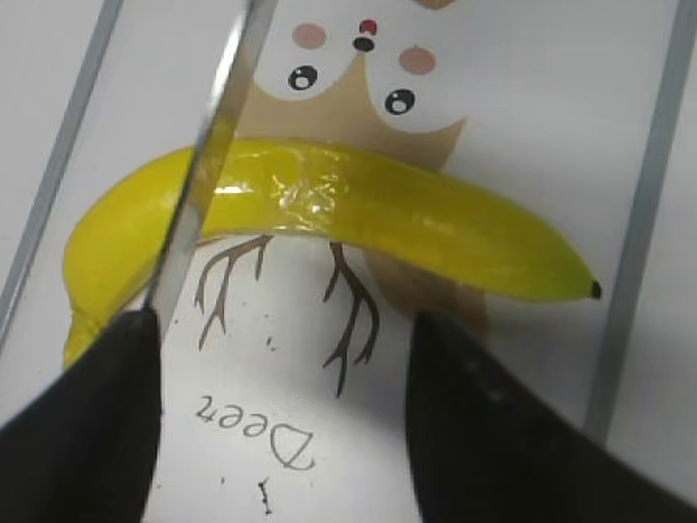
### Shove the banana at (361, 198) away from the blade at (251, 27): does it go left or right in this picture?
right

### Coming at the blade at (251, 27) from the same side as the banana at (361, 198): is that the left or right in the camera image?
right

